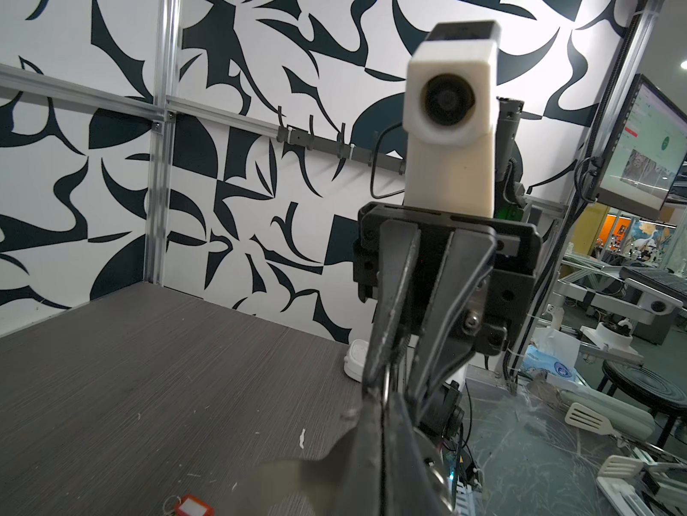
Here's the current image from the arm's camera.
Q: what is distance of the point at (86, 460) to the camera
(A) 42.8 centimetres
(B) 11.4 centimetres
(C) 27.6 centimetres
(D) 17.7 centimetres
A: A
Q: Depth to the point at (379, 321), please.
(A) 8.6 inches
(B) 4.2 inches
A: B
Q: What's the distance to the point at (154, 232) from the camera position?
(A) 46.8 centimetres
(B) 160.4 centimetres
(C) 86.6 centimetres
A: C
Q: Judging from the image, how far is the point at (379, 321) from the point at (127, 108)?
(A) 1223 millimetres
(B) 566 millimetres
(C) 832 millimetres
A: C
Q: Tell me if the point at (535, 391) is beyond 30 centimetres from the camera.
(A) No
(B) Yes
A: B
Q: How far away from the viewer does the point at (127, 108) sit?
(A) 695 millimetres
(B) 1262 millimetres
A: A
